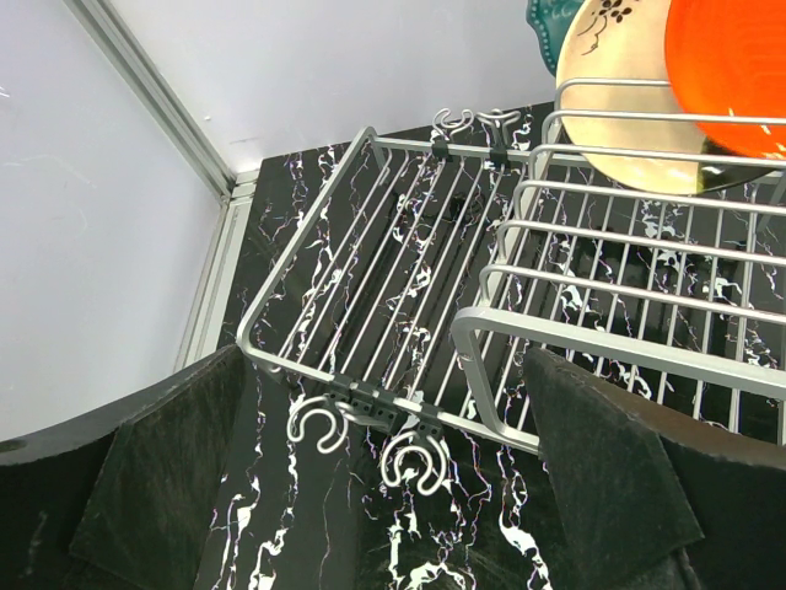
If the red-orange plate near (725,43) were picked up and set down at the teal plate near (544,19), it would have traveled across the image to the left.
The correct sideways move for the gripper to line up with the cream plate near (615,36) is to the right.
